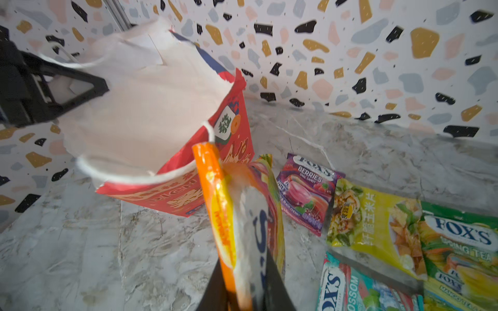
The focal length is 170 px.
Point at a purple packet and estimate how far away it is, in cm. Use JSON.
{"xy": [306, 182], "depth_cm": 37.9}
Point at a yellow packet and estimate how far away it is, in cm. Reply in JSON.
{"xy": [376, 218], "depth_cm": 30.8}
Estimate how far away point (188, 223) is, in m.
0.39
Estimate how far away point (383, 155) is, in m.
0.42
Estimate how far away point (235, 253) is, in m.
0.06
